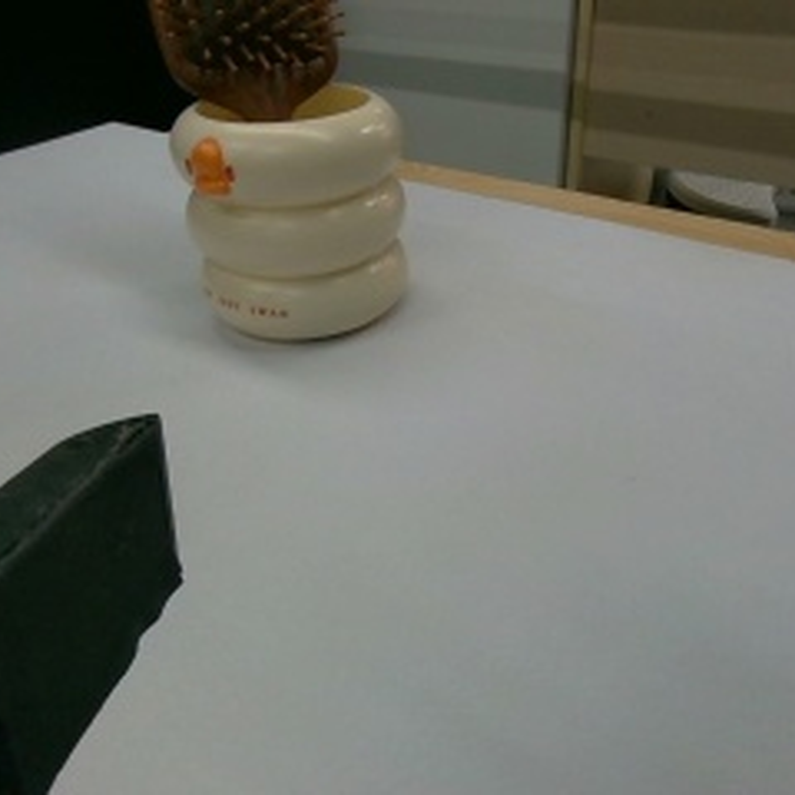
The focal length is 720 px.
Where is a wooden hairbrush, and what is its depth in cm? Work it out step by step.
Position in the image: (250, 51)
Opposite edges: (167, 61), (336, 61)
Apparent size = 336 - 167 = 169 px
True size ≈ 7.3 cm
Distance = focal length · true size / apparent size = 720 · 7.3 / 169 = 31.1 cm
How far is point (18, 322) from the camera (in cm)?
36.3
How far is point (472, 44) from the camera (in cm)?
152.3
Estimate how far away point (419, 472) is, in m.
0.265
